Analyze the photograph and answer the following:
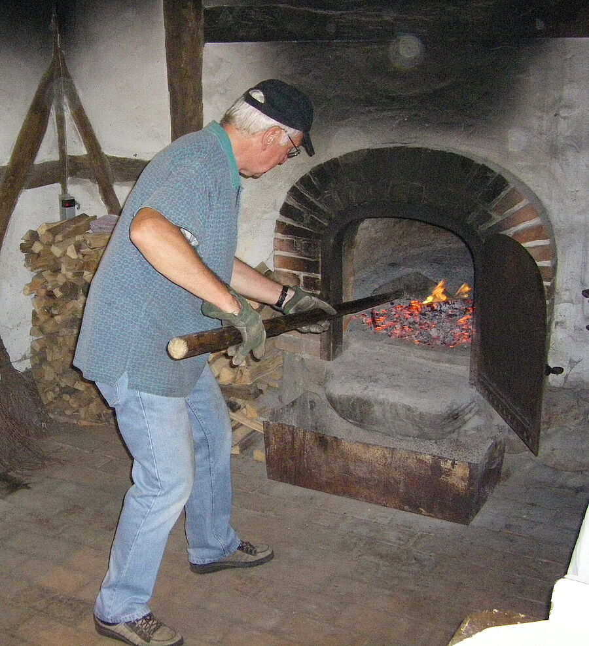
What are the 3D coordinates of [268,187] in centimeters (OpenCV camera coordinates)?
(-15, -78, 423)

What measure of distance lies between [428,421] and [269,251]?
4.45 ft

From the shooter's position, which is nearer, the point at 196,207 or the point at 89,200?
the point at 196,207

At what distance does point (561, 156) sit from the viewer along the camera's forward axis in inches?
137

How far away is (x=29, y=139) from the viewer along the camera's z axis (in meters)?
4.45

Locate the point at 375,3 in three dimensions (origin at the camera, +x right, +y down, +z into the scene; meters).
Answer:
(0.39, -1.54, 3.56)

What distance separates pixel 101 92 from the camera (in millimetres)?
4516

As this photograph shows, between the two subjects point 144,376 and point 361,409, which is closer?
point 144,376

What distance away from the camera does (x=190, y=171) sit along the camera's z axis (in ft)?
7.81

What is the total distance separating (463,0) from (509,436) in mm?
2179

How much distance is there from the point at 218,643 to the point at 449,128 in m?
2.56

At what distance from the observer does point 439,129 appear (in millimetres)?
3666

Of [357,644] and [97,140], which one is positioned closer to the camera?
[357,644]

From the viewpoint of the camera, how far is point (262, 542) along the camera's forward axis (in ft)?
11.0

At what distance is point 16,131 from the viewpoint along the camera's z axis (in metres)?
4.38

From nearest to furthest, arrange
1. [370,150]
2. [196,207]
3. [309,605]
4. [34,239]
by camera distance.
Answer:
[196,207] < [309,605] < [370,150] < [34,239]

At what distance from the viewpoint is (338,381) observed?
424 centimetres

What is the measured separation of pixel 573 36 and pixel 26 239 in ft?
10.7

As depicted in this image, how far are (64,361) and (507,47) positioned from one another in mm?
3114

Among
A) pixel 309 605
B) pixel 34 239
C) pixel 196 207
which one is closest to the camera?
pixel 196 207

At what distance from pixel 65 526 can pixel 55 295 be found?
65.2 inches

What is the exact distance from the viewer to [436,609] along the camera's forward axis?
2.88 m

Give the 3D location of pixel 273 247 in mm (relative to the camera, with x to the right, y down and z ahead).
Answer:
(-121, -442, 4336)
